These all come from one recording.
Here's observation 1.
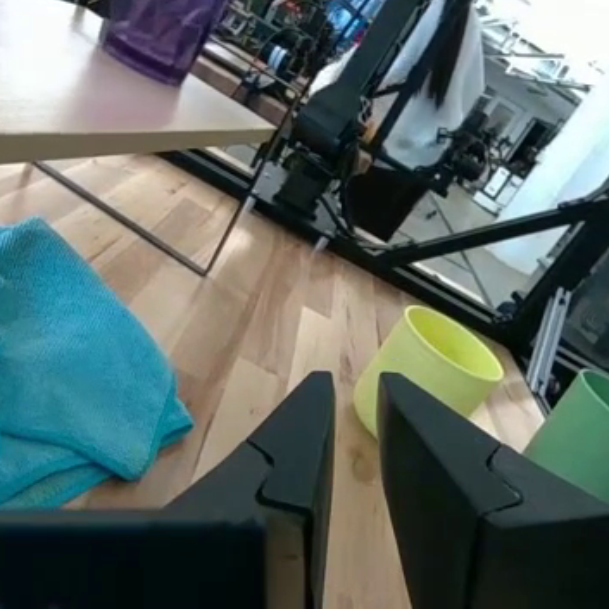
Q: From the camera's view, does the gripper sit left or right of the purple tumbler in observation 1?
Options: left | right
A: right
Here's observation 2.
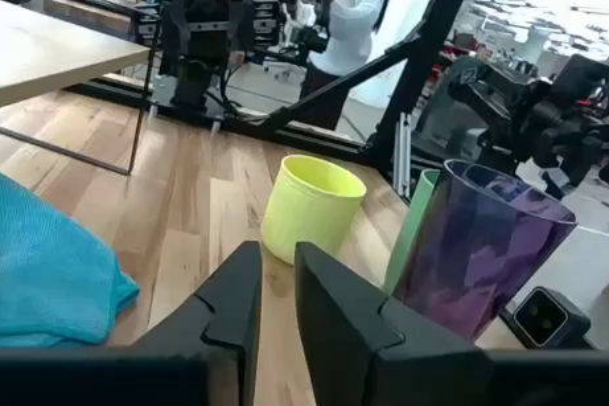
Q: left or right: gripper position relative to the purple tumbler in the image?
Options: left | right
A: left
